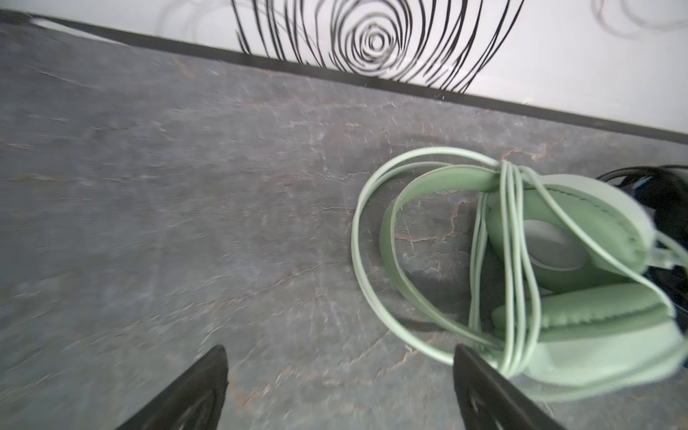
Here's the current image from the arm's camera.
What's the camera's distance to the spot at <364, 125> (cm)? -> Seen from the camera, the spot at <364, 125> lies at a depth of 27.1 centimeters.
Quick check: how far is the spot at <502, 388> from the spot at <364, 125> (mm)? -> A string stretched from the spot at <502, 388> to the spot at <364, 125> would measure 251 millimeters.
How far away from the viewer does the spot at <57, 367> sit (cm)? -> The spot at <57, 367> sits 16.4 centimeters from the camera.
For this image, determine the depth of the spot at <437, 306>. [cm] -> Measured from the camera, the spot at <437, 306> is 22.2 centimeters away.
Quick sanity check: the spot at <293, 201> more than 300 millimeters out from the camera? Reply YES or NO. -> NO.
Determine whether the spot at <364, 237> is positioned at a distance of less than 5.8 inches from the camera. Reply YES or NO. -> NO.
